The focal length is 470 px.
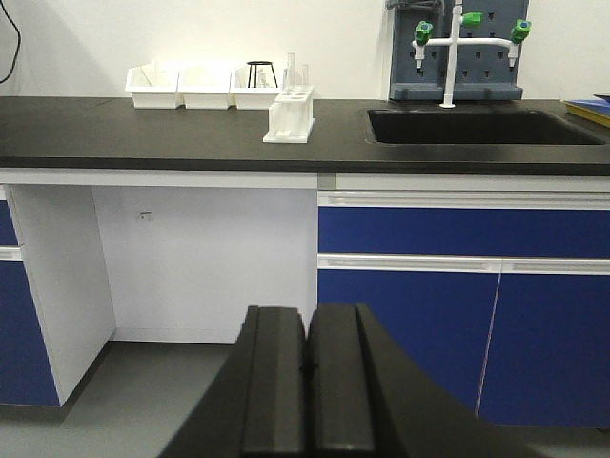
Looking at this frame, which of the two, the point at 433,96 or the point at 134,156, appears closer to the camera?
the point at 134,156

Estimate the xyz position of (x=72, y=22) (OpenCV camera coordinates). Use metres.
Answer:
(-0.777, -0.640, 1.597)

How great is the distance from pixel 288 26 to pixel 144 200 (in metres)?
0.728

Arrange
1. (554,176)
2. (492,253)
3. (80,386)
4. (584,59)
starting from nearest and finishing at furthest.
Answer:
(554,176)
(492,253)
(80,386)
(584,59)

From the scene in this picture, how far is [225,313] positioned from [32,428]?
0.588 metres

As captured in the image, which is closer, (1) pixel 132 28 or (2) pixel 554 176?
(2) pixel 554 176

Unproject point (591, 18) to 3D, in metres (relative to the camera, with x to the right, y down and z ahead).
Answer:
(0.897, -0.610, 1.492)

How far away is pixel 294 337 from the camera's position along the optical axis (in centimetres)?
9.8

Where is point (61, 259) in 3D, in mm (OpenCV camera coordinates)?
(-632, 119, 1236)

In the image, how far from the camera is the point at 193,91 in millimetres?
1422

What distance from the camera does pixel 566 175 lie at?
92.4cm

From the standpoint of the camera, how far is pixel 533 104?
148.7 centimetres

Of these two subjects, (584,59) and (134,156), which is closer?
(134,156)

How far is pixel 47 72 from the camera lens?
1669 mm

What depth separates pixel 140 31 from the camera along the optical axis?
159.3cm

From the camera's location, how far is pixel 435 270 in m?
1.021

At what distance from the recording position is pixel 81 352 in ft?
4.499

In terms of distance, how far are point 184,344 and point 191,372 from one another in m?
0.140

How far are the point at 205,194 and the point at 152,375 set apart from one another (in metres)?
0.582

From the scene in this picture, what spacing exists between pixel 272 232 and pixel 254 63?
532mm

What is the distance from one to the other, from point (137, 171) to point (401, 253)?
0.578 m

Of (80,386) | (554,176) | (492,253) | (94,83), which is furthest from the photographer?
(94,83)

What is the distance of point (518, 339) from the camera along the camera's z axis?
1.069m
